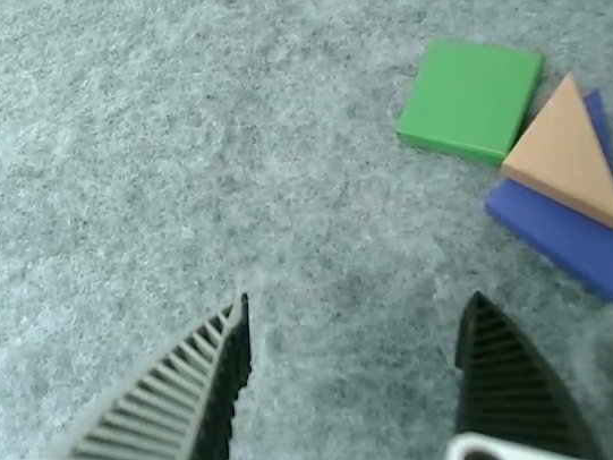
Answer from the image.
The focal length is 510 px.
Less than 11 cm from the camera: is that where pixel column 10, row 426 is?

No

